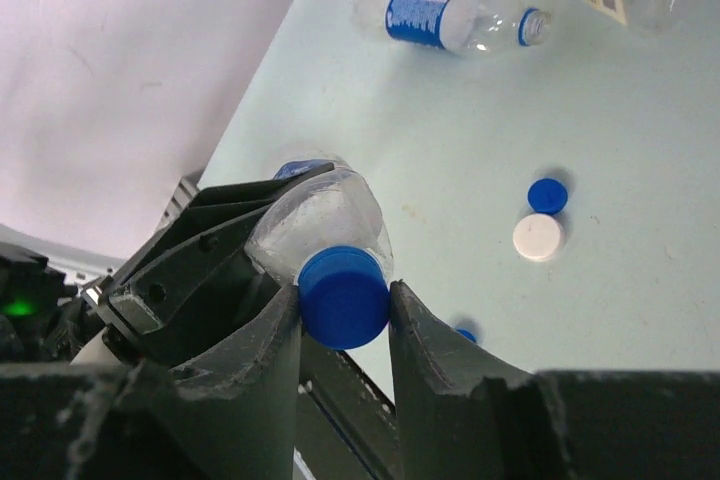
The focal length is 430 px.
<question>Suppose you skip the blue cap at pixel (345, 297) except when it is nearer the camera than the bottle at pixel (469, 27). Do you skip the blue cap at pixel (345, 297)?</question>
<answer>no</answer>
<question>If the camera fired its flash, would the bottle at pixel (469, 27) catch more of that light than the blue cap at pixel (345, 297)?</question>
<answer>no</answer>
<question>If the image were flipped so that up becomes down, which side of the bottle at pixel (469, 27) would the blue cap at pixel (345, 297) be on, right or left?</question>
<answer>left</answer>
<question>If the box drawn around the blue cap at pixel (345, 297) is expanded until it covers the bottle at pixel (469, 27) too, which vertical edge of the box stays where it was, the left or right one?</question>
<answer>left</answer>
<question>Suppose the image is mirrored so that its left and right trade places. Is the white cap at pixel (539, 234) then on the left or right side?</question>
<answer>left</answer>
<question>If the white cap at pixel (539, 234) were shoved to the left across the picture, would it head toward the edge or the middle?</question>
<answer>the middle</answer>
